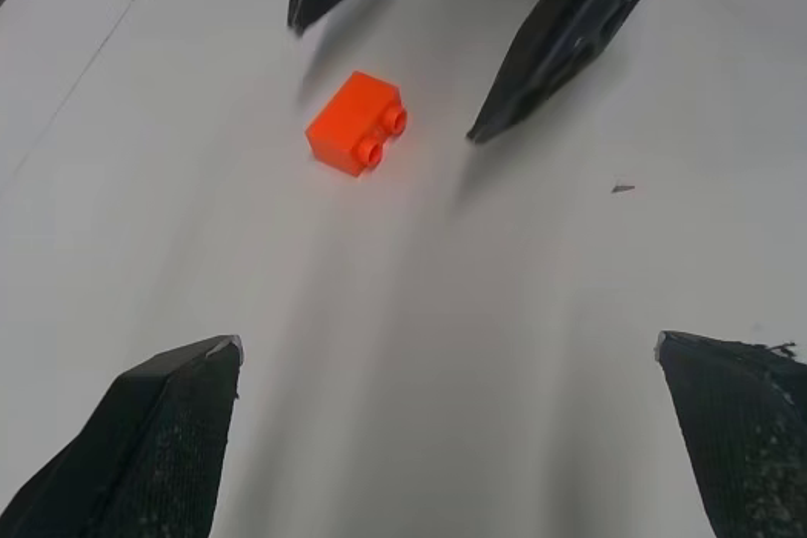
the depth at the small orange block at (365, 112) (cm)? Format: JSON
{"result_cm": 20.3}

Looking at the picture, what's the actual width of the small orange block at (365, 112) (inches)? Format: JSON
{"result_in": 0.9}

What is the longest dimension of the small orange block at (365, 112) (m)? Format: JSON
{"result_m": 0.033}

